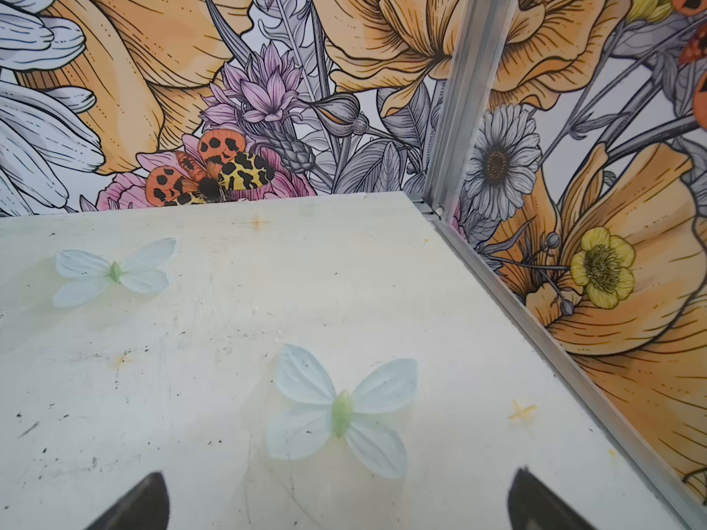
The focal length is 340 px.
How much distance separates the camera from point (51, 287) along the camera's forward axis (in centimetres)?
28.0

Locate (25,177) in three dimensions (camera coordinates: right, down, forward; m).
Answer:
(-0.356, -0.088, 0.363)

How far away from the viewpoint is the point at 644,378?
27.8 centimetres

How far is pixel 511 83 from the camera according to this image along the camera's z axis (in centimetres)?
39.5

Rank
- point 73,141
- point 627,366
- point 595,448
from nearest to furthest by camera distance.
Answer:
point 595,448 → point 627,366 → point 73,141

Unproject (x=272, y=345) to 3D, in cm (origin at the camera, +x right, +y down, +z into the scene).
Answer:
(-6.2, 5.9, 25.5)

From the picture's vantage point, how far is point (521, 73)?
1.252 ft

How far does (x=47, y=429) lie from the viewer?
189 millimetres

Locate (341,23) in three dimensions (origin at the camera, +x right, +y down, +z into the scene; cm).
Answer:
(-1.4, -23.5, 38.1)

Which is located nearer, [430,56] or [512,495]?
[512,495]

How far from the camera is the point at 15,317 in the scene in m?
0.251

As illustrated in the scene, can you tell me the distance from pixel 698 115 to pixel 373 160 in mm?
310

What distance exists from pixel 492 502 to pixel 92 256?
373 mm

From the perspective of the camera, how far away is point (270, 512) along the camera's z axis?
16.9cm

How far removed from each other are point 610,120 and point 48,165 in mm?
542

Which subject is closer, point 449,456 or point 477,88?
point 449,456

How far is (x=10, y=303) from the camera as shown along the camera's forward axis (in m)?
0.262

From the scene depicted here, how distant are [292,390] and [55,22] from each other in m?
0.371

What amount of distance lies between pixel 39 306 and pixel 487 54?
1.632ft

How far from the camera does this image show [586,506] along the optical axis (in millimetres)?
190

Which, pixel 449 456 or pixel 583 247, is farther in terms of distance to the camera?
pixel 583 247

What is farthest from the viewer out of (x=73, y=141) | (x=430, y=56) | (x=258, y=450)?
(x=430, y=56)

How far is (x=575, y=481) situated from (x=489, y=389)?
6.7 cm
